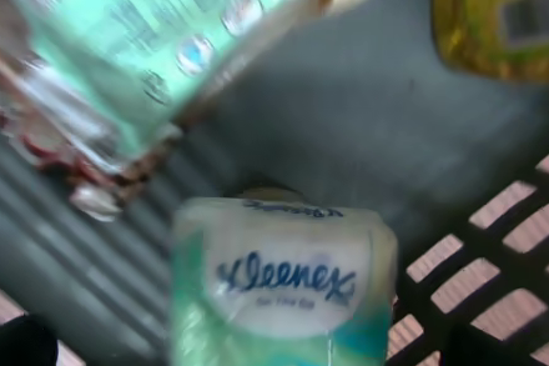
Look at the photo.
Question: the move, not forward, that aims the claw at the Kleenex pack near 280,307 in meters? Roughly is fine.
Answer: 0.01 metres right, 0.01 metres up

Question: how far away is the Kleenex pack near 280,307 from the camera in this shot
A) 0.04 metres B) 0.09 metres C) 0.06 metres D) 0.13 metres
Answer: B

